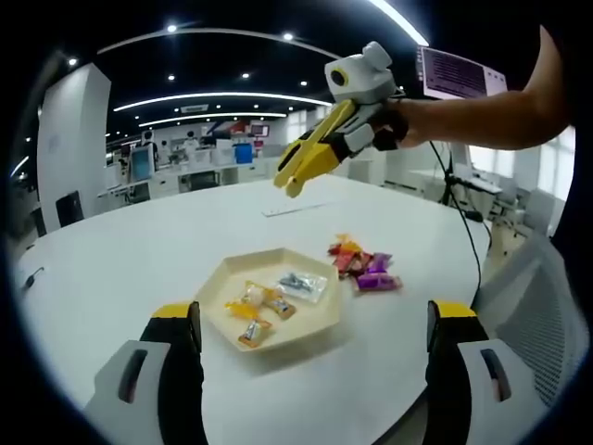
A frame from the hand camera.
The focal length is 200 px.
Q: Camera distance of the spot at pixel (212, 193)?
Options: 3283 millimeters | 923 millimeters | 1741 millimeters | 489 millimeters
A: 923 millimeters
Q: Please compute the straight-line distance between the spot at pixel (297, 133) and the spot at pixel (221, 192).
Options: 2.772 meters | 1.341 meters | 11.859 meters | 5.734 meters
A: 5.734 meters
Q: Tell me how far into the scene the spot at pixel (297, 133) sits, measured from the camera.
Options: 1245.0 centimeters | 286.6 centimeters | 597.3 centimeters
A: 597.3 centimeters
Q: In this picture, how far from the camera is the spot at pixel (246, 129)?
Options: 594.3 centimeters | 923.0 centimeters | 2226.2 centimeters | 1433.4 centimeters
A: 594.3 centimeters
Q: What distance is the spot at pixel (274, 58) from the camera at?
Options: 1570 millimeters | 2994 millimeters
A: 2994 millimeters
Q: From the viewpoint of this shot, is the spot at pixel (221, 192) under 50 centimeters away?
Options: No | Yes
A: No
